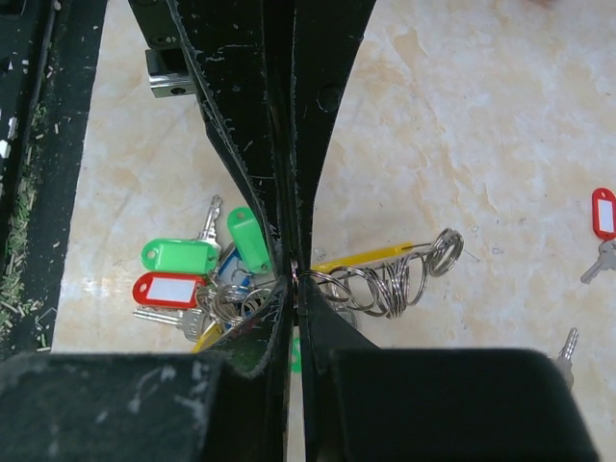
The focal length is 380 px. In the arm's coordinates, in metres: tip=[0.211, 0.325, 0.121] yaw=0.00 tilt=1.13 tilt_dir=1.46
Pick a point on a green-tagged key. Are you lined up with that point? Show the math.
Green-tagged key: at (244, 230)
Going straight down, the gripper lands at: (298, 285)
Error right in the picture ≈ -0.015 m
Error up in the picture ≈ 0.046 m
Picture right, in the arm's axes = (cos(yaw), sin(yaw)) = (cos(0.00), sin(0.00)) = (1.000, 0.000)
Picture up, in the arm's axes = (-sin(yaw), cos(yaw)) = (0.000, 1.000)
Move = error right × picture right + error up × picture up = -0.015 × (1.000, 0.000) + 0.046 × (0.000, 1.000) = (-0.015, 0.046) m
Target = tip + move = (0.211, 0.325) + (-0.015, 0.046) = (0.196, 0.371) m
Length of the move = √((-0.015)² + 0.046²) = 0.048 m
Lined up (within 0.02 m)? 0.048 ≥ 0.02, so no
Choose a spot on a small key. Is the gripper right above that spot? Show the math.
Small key: at (606, 262)
Going straight down, the gripper lands at: (298, 285)
Error right in the picture ≈ 0.291 m
Error up in the picture ≈ 0.037 m
Picture right, in the arm's axes = (cos(yaw), sin(yaw)) = (cos(0.00), sin(0.00)) = (1.000, 0.000)
Picture up, in the arm's axes = (-sin(yaw), cos(yaw)) = (0.000, 1.000)
Move = error right × picture right + error up × picture up = 0.291 × (1.000, 0.000) + 0.037 × (0.000, 1.000) = (0.291, 0.037) m
Target = tip + move = (0.211, 0.325) + (0.291, 0.037) = (0.502, 0.362) m
Length of the move = √(0.291² + 0.037²) = 0.293 m
Lined up (within 0.02 m)? 0.293 ≥ 0.02, so no
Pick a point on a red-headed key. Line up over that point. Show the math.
Red-headed key: at (603, 201)
Going straight down, the gripper lands at: (298, 285)
Error right in the picture ≈ 0.298 m
Error up in the picture ≈ 0.092 m
Picture right, in the arm's axes = (cos(yaw), sin(yaw)) = (cos(0.00), sin(0.00)) = (1.000, 0.000)
Picture up, in the arm's axes = (-sin(yaw), cos(yaw)) = (0.000, 1.000)
Move = error right × picture right + error up × picture up = 0.298 × (1.000, 0.000) + 0.092 × (0.000, 1.000) = (0.298, 0.092) m
Target = tip + move = (0.211, 0.325) + (0.298, 0.092) = (0.509, 0.417) m
Length of the move = √(0.298² + 0.092²) = 0.312 m
Lined up before moving (within 0.02 m)? 0.312 ≥ 0.02, so no
